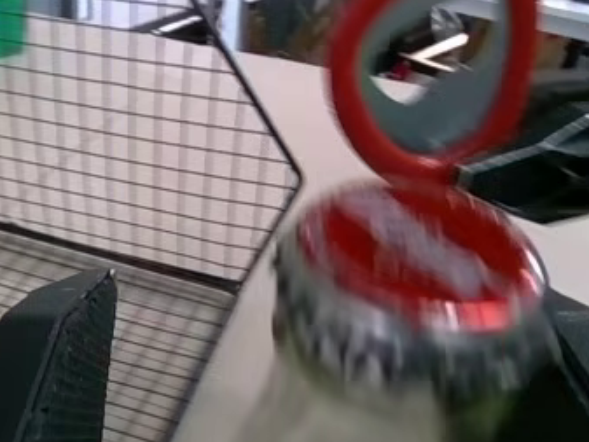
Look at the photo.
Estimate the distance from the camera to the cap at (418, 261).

I'd estimate 76 mm.

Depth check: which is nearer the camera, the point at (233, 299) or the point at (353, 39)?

The point at (353, 39) is nearer the lens.

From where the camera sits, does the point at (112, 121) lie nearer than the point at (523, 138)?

No

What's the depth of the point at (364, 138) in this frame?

127 mm from the camera.

